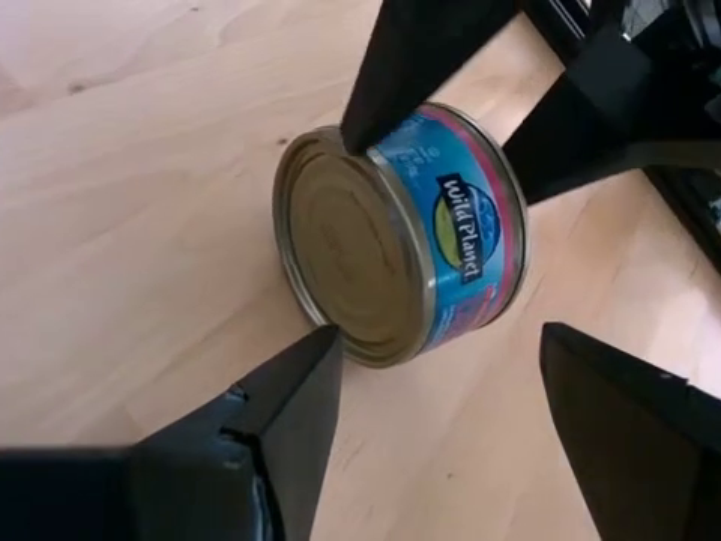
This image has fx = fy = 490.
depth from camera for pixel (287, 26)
250 millimeters

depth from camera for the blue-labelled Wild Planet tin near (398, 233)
133 millimeters

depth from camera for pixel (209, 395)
163 millimeters

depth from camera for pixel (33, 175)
161 millimeters

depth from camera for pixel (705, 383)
333 millimeters

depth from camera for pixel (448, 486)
196 millimeters

